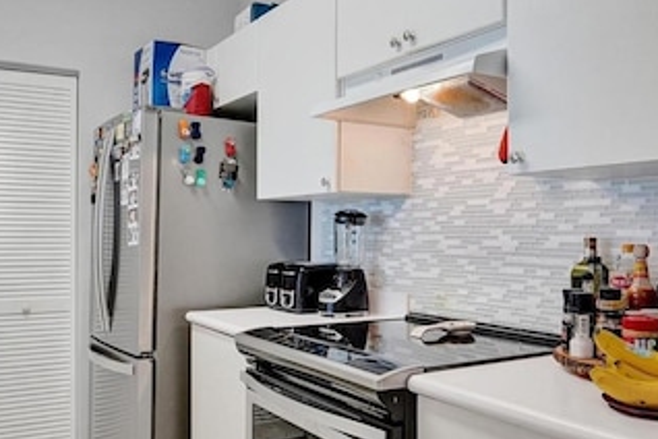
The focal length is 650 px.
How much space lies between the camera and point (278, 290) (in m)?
2.74

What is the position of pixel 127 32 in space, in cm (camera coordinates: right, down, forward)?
(-105, -97, 344)

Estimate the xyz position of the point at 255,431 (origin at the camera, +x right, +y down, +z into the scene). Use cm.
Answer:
(-23, 67, 204)

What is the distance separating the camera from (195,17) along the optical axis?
3.65 meters

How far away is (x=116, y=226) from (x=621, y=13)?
7.17ft

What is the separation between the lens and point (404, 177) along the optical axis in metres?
2.52

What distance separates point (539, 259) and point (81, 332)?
2337 millimetres

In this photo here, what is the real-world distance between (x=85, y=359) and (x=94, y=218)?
29.3 inches

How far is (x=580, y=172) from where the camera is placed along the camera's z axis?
5.32 ft

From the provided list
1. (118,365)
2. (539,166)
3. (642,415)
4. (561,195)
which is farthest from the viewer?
(118,365)

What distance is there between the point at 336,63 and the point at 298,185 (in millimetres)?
496

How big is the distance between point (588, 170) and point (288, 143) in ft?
4.25

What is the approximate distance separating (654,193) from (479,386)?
74 cm

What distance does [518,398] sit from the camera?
1.24 meters

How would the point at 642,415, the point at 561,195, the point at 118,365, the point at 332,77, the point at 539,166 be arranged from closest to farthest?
the point at 642,415
the point at 539,166
the point at 561,195
the point at 332,77
the point at 118,365

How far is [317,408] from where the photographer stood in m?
1.69

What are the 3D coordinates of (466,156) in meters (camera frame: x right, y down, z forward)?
(0.48, -0.22, 2.28)

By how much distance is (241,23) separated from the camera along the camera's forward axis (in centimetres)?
309

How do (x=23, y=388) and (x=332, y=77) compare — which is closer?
(x=332, y=77)

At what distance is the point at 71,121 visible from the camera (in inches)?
131

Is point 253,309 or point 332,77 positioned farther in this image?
point 253,309

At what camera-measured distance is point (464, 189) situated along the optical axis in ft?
7.51

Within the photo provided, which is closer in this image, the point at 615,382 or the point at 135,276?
the point at 615,382
